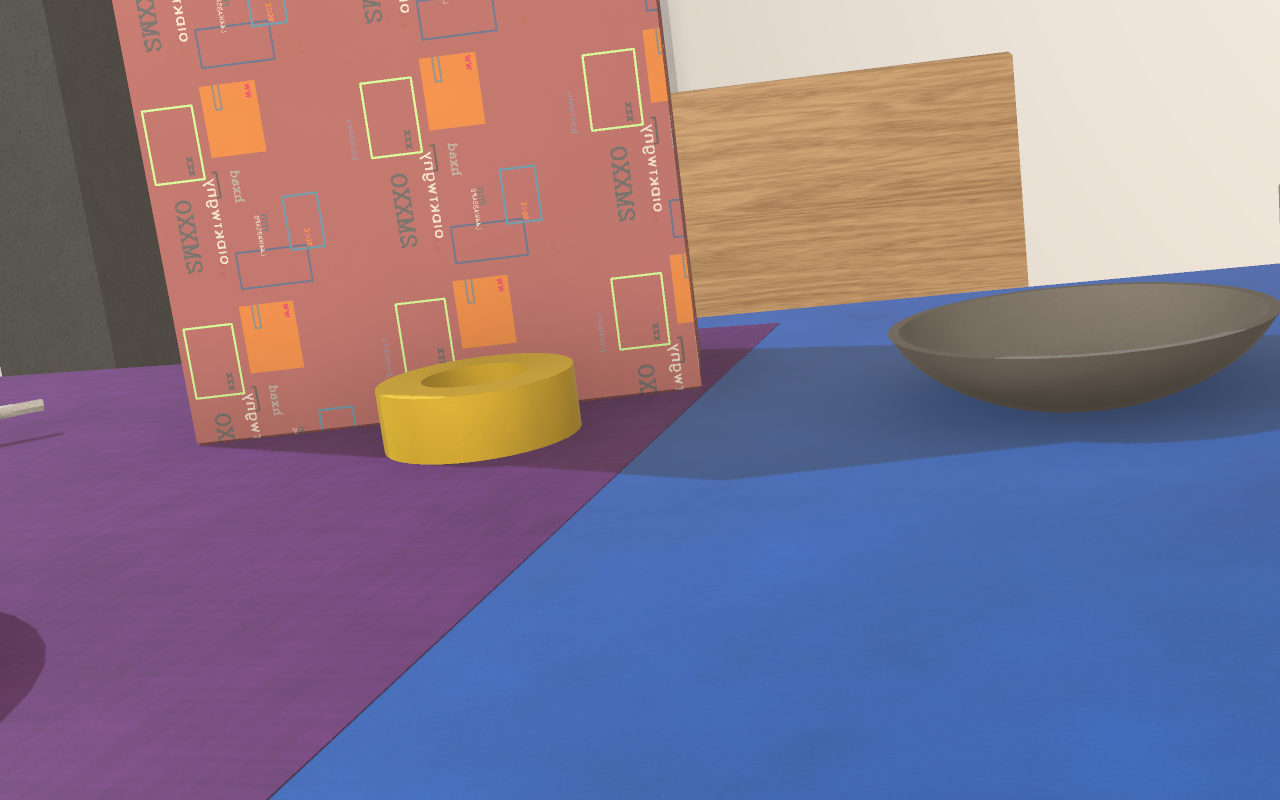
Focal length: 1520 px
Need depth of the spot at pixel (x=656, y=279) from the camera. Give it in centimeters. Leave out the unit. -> 47.6
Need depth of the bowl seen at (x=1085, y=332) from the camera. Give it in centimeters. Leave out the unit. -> 45.3
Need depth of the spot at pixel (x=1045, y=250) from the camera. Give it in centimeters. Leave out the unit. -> 414.0
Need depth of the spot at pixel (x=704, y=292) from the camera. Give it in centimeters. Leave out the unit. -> 207.5
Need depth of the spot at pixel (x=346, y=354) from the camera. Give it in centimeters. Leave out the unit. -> 48.4
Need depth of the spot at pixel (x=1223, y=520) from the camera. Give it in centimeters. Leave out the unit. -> 30.3
